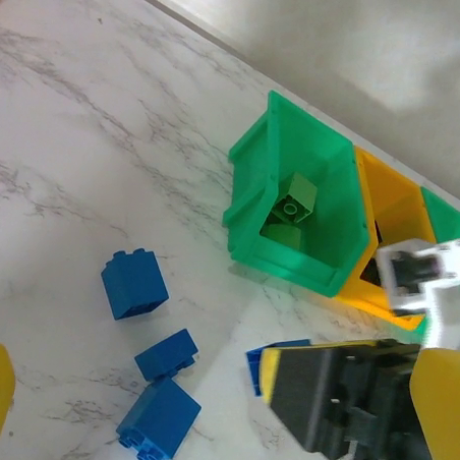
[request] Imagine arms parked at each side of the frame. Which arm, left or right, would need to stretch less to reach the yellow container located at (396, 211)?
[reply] right
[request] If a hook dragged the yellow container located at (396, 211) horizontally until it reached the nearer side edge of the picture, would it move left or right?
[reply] right
